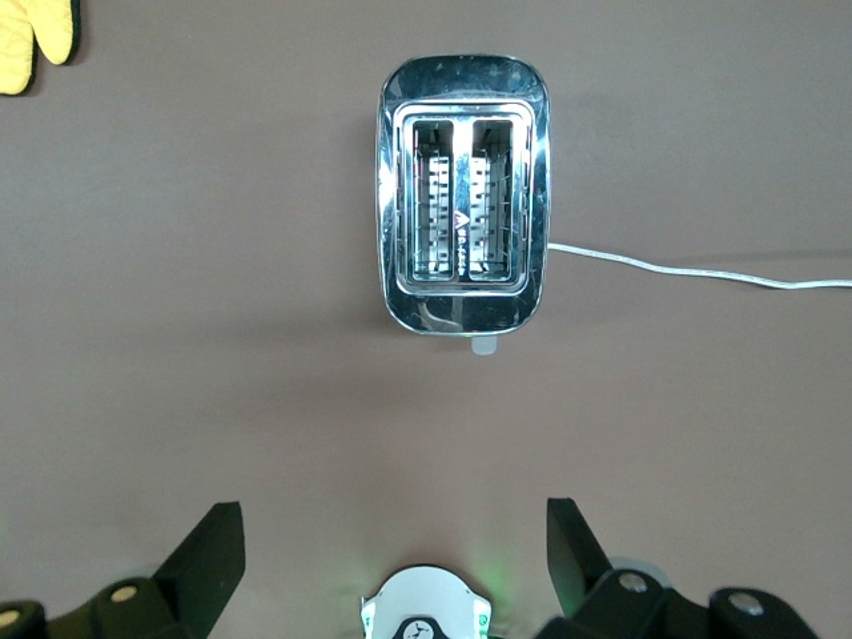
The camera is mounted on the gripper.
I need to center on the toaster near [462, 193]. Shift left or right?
Should be right.

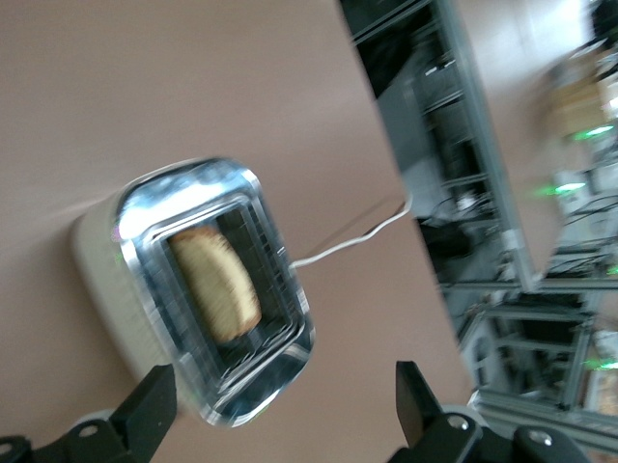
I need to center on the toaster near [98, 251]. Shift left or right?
Should be left.

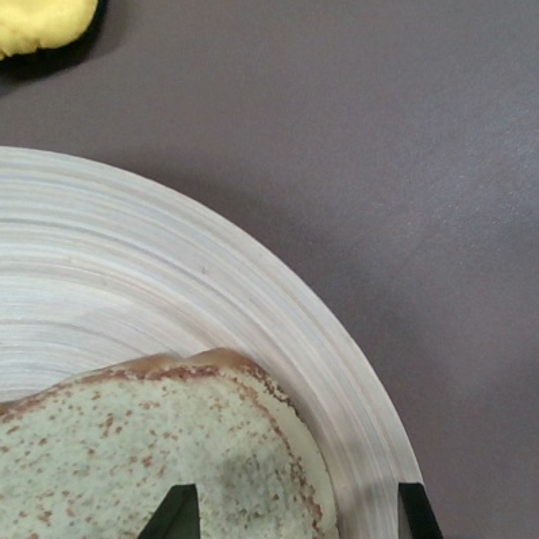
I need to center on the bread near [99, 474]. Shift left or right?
Should be left.

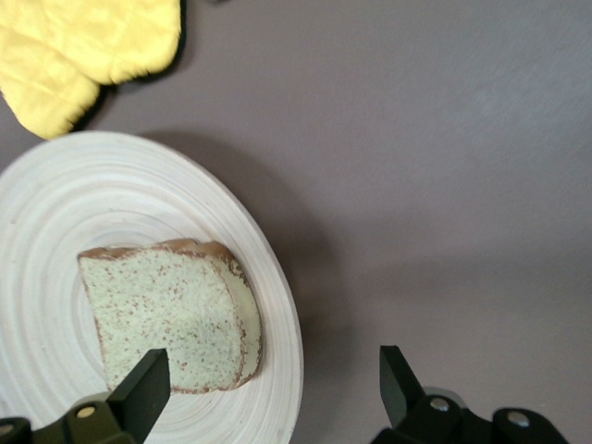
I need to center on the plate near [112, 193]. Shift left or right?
Should be left.

